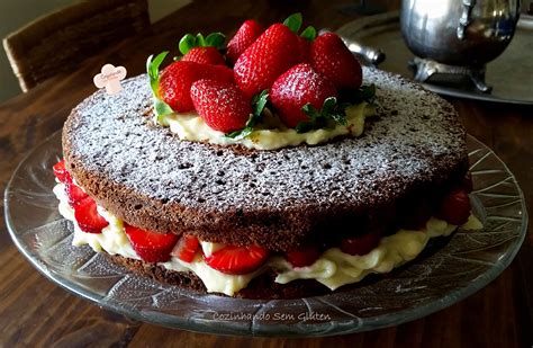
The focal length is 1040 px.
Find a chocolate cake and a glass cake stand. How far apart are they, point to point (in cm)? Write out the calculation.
Chocolate cake: at (262, 178), depth ~ 60.0 cm
Glass cake stand: at (274, 317), depth ~ 55.9 cm
Offset across the image ~ 7.5 cm
Depth offset = 60.0 - 55.9 = 4.1 cm
Straight-line distance = sqrt(offset across the image**2 + depth offset**2) = sqrt(7.5**2 + 4.1**2) = 8.5 cm
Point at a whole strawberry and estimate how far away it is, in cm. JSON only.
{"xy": [267, 60], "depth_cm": 64.4}
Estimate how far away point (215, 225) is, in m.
0.58
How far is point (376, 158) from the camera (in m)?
0.62
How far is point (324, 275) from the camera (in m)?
0.59
